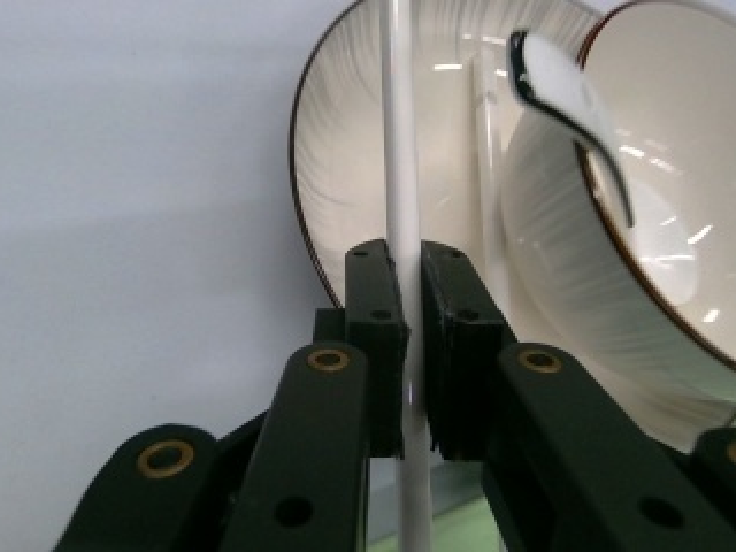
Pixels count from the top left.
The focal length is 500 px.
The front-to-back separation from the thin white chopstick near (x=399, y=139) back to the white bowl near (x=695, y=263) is 7.1 centimetres.
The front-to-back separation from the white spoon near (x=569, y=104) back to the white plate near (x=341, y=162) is 6.9 centimetres.
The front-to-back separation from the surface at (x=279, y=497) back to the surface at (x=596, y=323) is 7.4 centimetres.
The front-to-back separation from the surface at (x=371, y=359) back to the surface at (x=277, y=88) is 10.7 centimetres.
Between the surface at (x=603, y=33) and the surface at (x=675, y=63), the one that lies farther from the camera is the surface at (x=675, y=63).
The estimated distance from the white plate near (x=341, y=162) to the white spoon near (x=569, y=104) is 8.4 centimetres.
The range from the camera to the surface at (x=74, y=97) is 15.9 centimetres.
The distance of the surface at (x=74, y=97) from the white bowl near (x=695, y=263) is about 21.7 centimetres.
